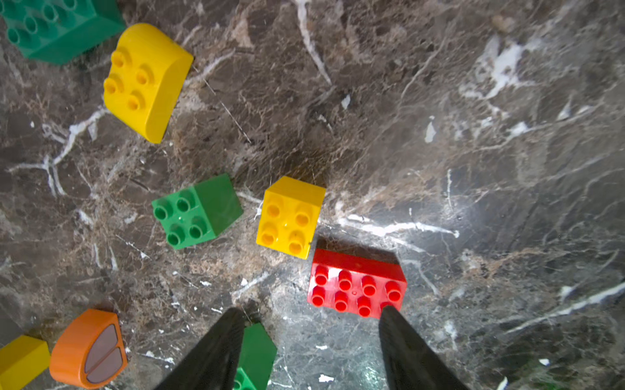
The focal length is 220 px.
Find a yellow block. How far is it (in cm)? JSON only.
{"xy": [150, 64], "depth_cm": 13.0}
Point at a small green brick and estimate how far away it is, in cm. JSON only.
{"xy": [259, 351], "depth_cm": 17.8}
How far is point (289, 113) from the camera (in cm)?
14.4
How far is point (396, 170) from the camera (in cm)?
14.3
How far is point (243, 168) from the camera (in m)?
0.158
